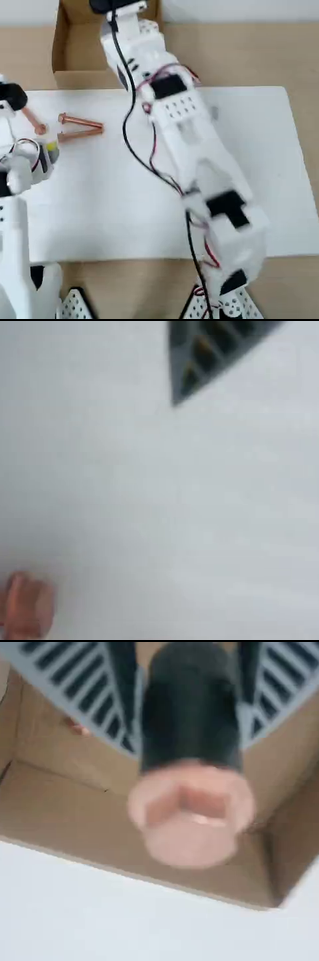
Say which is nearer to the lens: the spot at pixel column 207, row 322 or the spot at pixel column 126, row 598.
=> spot at pixel column 207, row 322
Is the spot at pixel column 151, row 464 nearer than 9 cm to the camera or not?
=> no
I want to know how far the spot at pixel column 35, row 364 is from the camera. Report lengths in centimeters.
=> 22.9
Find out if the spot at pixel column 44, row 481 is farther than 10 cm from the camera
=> yes
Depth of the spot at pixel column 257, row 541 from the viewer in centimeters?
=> 21.6
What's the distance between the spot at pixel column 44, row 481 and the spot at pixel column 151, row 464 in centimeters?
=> 6.6
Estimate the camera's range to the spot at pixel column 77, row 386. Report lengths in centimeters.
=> 22.7
